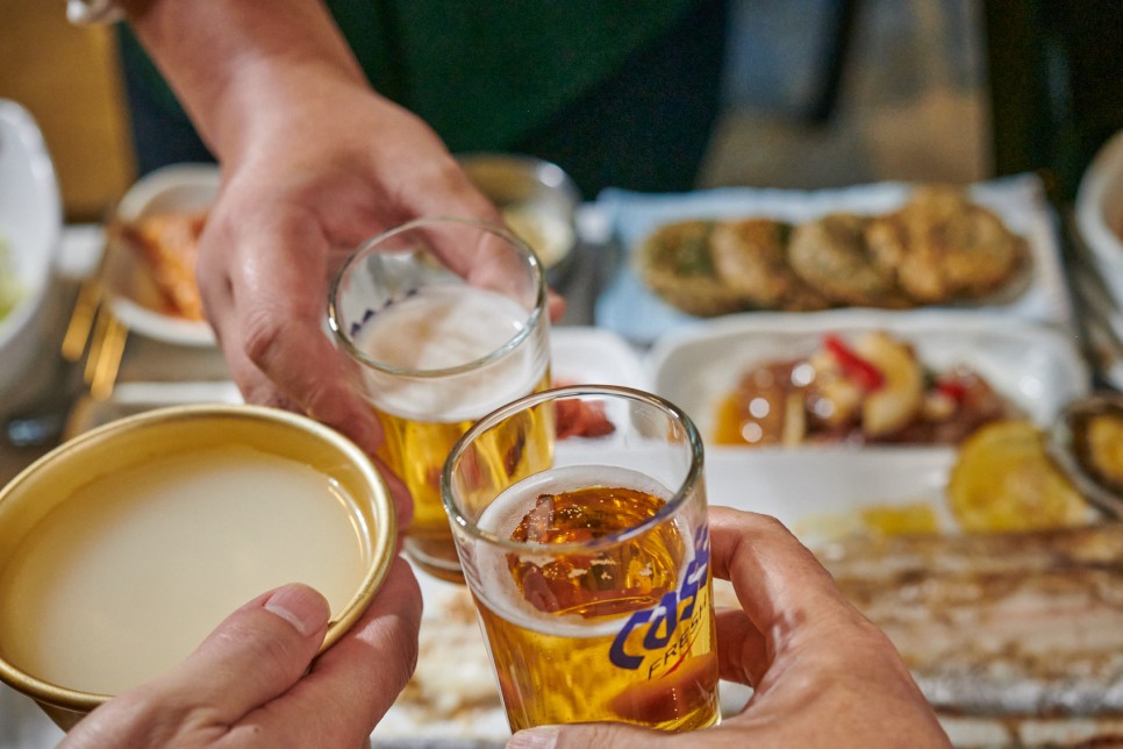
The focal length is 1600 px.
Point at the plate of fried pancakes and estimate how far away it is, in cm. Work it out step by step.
Location: (834, 252)
Edges: (621, 263), (1057, 245)
Apparent size = sqrt((1057 - 621)^2 + (263 - 245)^2) = 436 px
True size ≈ 21.5 cm
Distance = focal length * true size / apparent size = 1600 * 21.5 / 436 = 78.9 cm
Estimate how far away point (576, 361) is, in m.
0.727
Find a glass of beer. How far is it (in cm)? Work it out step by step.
Location: (440, 350)
Edges: (422, 566), (450, 221)
Apparent size = sqrt((450 - 422)^2 + (566 - 221)^2) = 346 px
True size ≈ 11.4 cm
Distance = focal length * true size / apparent size = 1600 * 11.4 / 346 = 52.7 cm
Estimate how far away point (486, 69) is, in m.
0.750
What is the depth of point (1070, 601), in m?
0.576
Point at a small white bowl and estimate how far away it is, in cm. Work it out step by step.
Location: (134, 276)
Edges: (143, 334), (171, 164)
Apparent size = sqrt((171 - 143)^2 + (334 - 164)^2) = 172 px
True size ≈ 8.4 cm
Distance = focal length * true size / apparent size = 1600 * 8.4 / 172 = 78.1 cm
